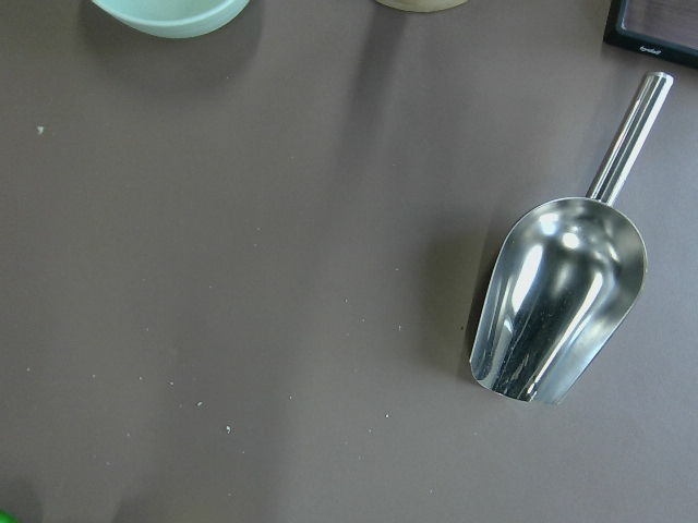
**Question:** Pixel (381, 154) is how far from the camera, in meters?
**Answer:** 0.372 m.

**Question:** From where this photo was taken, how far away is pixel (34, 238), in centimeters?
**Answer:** 36.1 cm.

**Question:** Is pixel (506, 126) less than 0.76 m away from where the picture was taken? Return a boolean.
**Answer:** True

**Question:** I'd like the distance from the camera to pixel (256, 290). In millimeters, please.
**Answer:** 363 mm.

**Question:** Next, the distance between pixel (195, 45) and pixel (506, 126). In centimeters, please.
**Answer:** 23.9 cm.

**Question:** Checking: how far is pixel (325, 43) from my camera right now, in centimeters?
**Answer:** 37.7 cm.

